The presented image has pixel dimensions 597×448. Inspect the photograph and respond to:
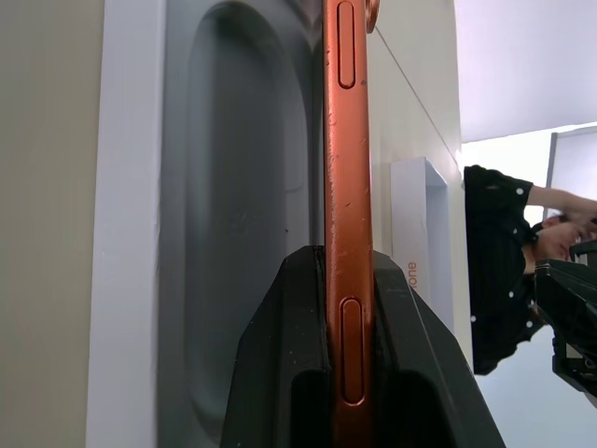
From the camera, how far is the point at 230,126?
0.340 feet

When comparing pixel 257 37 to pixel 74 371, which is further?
pixel 257 37

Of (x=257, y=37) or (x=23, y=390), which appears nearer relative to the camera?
(x=23, y=390)

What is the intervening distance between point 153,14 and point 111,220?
0.157ft

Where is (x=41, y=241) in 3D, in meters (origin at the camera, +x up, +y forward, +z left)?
(-0.003, 0.075, 0.053)

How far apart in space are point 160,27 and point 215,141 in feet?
0.095

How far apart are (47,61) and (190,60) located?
30 millimetres

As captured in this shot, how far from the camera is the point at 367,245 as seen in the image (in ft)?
0.211

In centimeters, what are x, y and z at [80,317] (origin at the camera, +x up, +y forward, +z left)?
(-2.0, 7.9, 4.7)

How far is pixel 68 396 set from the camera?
7.7 centimetres

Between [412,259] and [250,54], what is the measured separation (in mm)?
202

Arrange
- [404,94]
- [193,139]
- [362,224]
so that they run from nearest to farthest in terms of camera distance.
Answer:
1. [362,224]
2. [193,139]
3. [404,94]

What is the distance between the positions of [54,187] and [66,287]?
0.021 metres

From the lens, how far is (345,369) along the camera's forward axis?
6.1 centimetres

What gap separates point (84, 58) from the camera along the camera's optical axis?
0.083m

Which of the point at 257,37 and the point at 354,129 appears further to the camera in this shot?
the point at 257,37

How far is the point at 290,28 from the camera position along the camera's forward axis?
0.374ft

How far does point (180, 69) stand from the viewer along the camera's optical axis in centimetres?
8.4

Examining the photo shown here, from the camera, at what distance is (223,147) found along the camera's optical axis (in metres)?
0.101

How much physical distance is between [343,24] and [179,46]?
0.039m

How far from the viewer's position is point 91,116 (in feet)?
0.273

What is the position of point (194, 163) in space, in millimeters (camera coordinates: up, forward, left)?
(15, 91, 26)

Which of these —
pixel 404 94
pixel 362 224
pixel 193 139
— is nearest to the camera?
pixel 362 224
